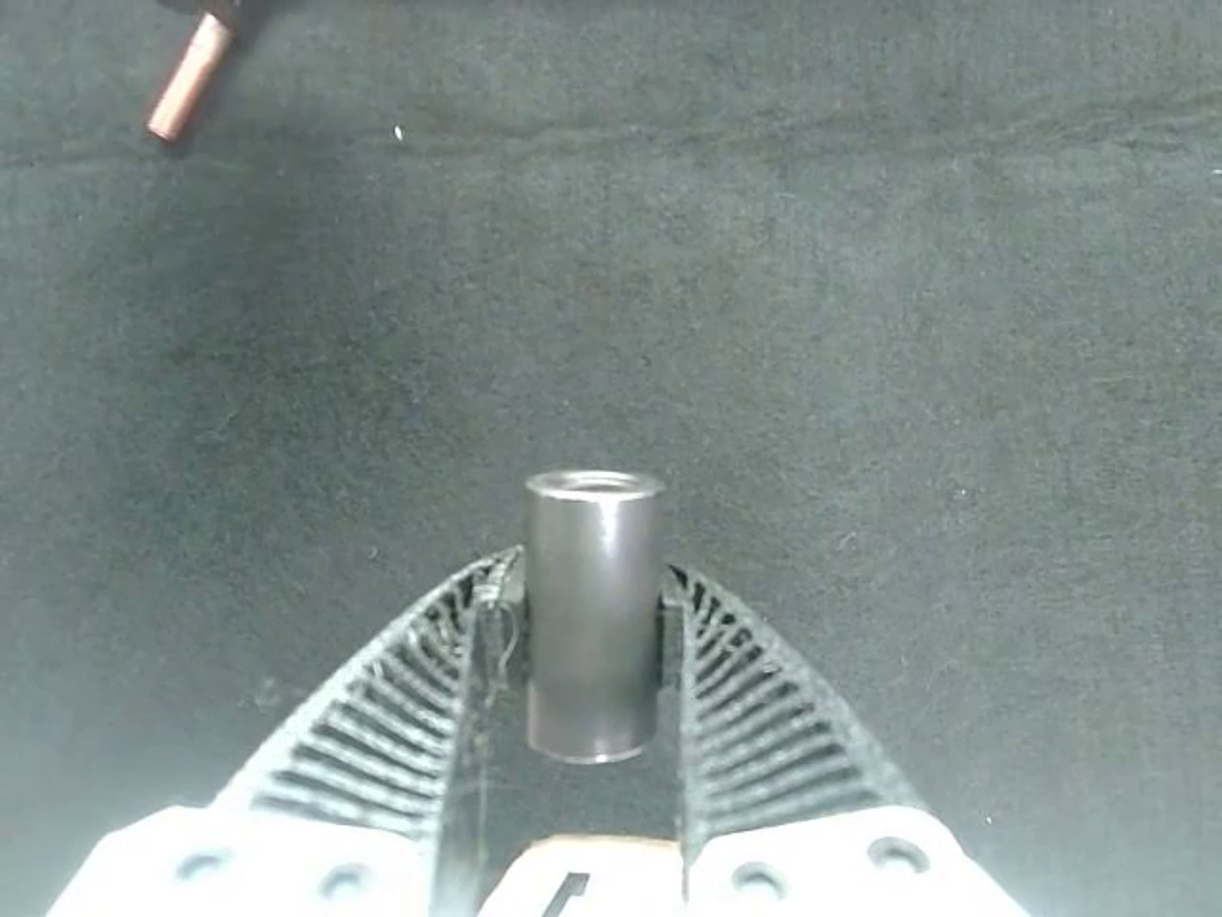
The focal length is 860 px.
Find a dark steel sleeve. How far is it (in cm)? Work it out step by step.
Pixel: (594, 612)
Endpoints: (529, 617), (659, 617)
Span in the image = 659 - 529 = 130 px
True span ~ 1.8 cm
Distance = focal length * true span / span in the image = 860 * 1.8 / 130 = 11.9 cm
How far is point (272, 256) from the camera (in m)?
0.283
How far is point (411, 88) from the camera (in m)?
0.280
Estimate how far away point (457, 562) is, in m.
0.263
